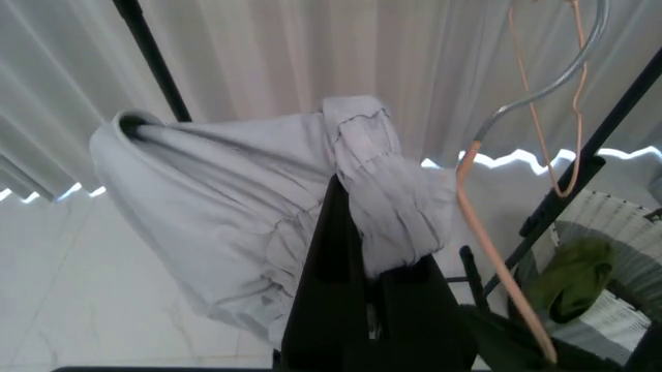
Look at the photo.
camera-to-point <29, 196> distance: 156 cm
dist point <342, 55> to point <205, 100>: 53 cm
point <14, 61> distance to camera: 106 cm
